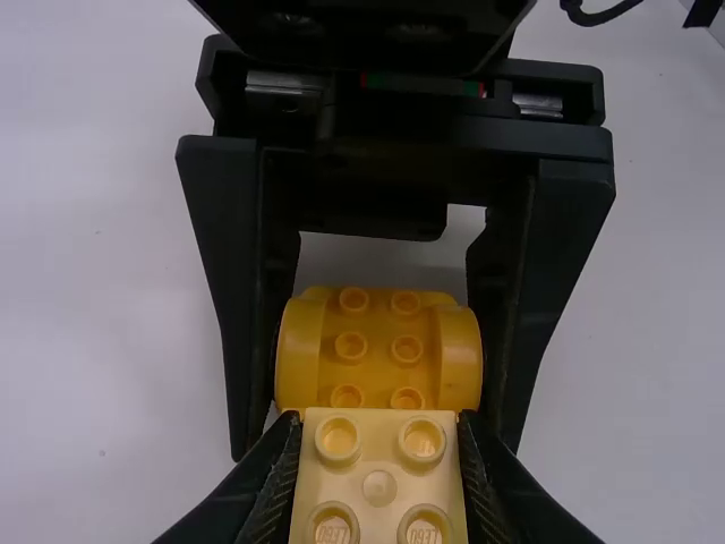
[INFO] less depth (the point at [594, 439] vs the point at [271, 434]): point at [271, 434]
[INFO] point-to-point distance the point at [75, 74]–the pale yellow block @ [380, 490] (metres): 0.282
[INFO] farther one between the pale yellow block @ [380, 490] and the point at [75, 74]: point at [75, 74]
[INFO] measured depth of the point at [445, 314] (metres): 0.122
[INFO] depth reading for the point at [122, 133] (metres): 0.218
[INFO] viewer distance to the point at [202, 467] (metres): 0.127
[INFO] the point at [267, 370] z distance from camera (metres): 0.115
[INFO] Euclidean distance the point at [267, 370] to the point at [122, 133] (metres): 0.170
